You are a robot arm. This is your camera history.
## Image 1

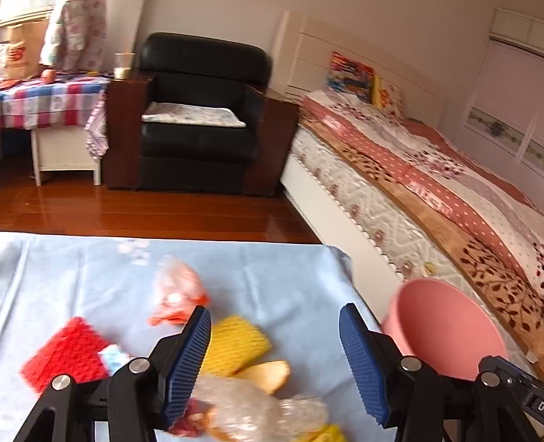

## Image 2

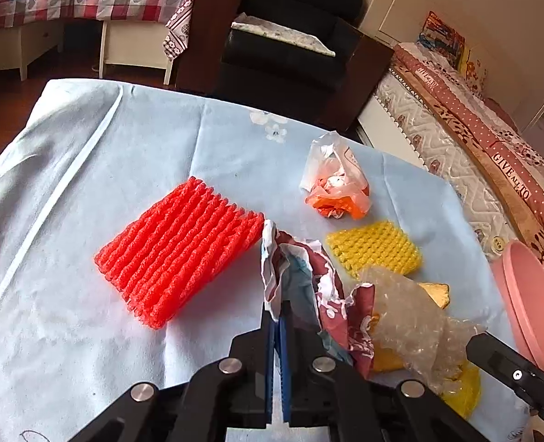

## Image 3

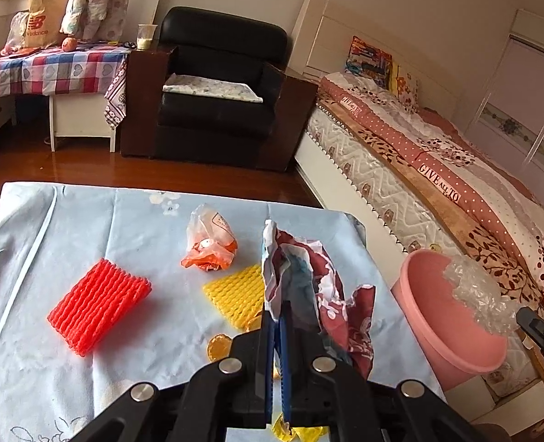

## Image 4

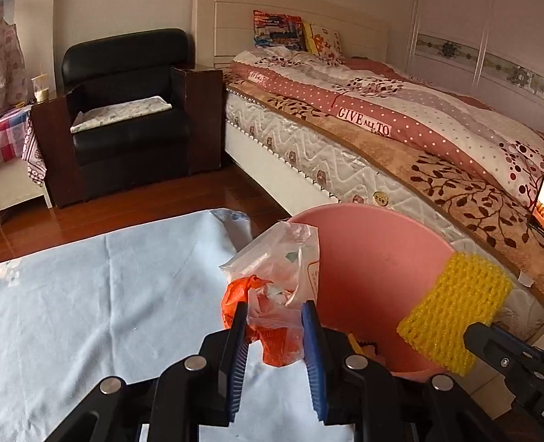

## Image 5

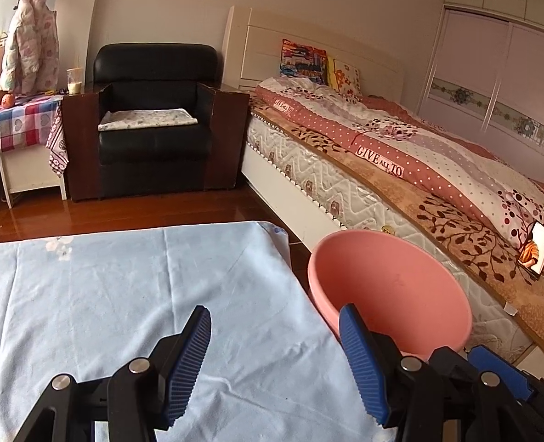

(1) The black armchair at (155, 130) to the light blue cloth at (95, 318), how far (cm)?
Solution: 114.2 cm
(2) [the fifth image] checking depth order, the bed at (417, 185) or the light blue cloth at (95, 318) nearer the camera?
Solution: the light blue cloth
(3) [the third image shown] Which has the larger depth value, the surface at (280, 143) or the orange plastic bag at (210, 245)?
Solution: the surface at (280, 143)
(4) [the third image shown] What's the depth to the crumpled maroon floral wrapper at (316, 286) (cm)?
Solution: 12.1 cm
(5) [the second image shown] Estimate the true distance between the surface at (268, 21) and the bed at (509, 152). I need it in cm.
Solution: 130.8 cm
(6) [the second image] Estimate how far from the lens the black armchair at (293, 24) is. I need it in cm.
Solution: 130.1 cm
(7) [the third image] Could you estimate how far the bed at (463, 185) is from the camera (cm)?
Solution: 70.2 cm
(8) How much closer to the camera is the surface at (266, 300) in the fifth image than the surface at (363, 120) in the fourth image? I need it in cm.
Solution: 38.9 cm
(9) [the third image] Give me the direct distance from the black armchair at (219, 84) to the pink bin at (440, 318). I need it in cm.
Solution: 141.7 cm
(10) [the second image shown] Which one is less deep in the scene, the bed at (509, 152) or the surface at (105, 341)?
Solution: the surface at (105, 341)
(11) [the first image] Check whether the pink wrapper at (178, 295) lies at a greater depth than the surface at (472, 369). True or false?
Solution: false
